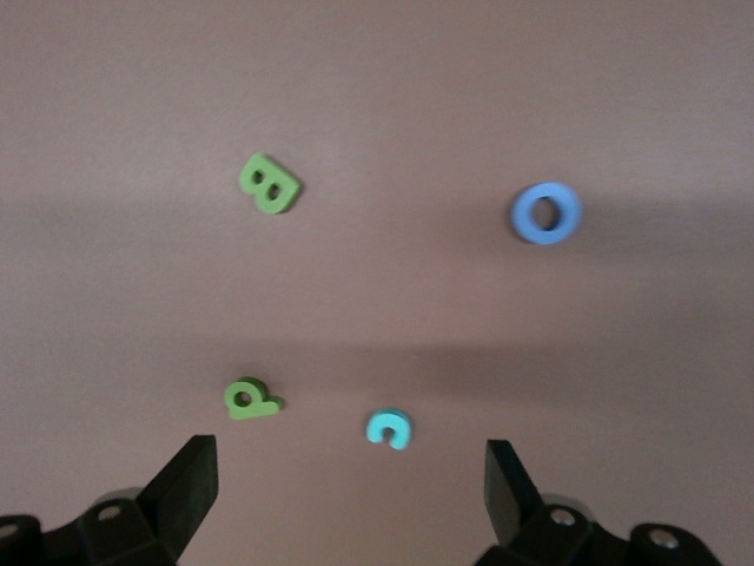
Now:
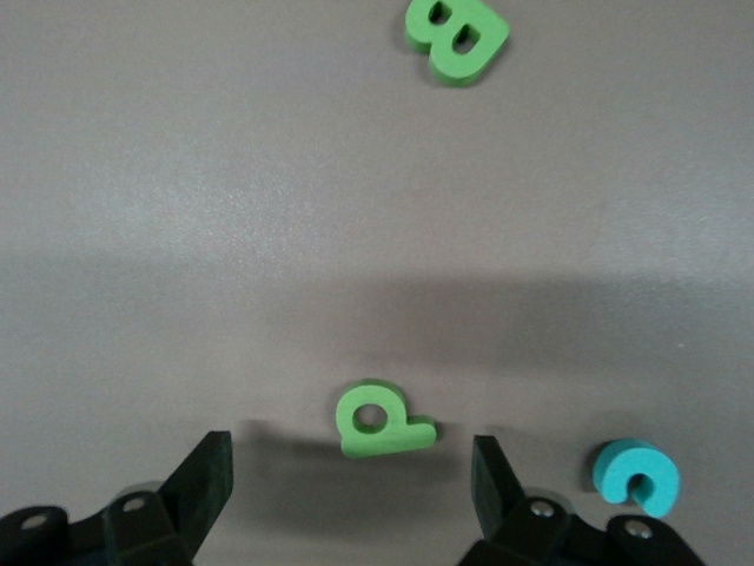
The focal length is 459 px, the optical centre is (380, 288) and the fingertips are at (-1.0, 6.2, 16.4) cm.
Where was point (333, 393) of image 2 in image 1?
[224, 385]
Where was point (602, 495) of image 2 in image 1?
[368, 438]
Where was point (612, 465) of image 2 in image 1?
[373, 422]
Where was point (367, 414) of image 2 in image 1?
[241, 396]
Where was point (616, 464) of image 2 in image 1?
[375, 422]
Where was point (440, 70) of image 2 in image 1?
[260, 209]
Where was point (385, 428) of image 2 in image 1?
[251, 404]
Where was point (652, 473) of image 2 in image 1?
[393, 426]
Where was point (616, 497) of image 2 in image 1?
[376, 439]
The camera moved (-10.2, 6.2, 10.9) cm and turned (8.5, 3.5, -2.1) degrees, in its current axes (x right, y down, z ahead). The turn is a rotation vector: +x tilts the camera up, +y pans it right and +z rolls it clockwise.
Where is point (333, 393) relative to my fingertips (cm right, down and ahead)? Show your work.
Match in image 1: (224, 385)
Lens distortion: small
Corrected for the turn = (224, 385) rotated by (-8.5, -3.5, 2.1) degrees = (179, 455)
Parallax in x = 179 − 333 = -154 px
Pixels from centre = 179 − 380 = -201 px
Depth = (focal length × move right − pixels from centre × move ahead) ÷ parallax = (459 × (-10.2) − (-201) × 10.9) ÷ (-154) = (-4681.8 − (-2190.9)) ÷ (-154) = -2490.9 ÷ (-154) = 16.2 cm
Right of the camera = (x − centre x) × depth ÷ focal length = (333 − 380) × 16.2 ÷ 459 = -1.7 cm
Down from the camera = (y − centre y) × depth ÷ focal length = (393 − 288) × 16.2 ÷ 459 = 3.7 cm
From the fingertips = (right, down, depth) − fingertips = (-1.7, 3.7, 16.2) − (-1.0, 6.2, 16.4) = (-0.7, -2.5, -0.2) cm
Is that point where the fingertips would close? no
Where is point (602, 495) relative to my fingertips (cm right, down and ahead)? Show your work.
Match in image 1: (368, 438)
Lens distortion: small
Corrected for the turn = (368, 438) rotated by (-8.5, -3.5, 2.1) degrees = (331, 517)
Parallax in x = 331 − 602 = -271 px
Pixels from centre = 331 − 380 = -49 px
Depth = (focal length × move right − pixels from centre × move ahead) ÷ parallax = (459 × (-10.2) − (-49) × 10.9) ÷ (-271) = (-4681.8 − (-534.1)) ÷ (-271) = -4147.7 ÷ (-271) = 15.3 cm
Right of the camera = (x − centre x) × depth ÷ focal length = (602 − 380) × 15.3 ÷ 459 = 7.4 cm
Down from the camera = (y − centre y) × depth ÷ focal length = (495 − 288) × 15.3 ÷ 459 = 6.9 cm
From the fingertips = (right, down, depth) − fingertips = (7.4, 6.9, 15.3) − (-1.0, 6.2, 16.4) = (8.4, 0.7, -1.1) cm
Is that point where the fingertips would close? no
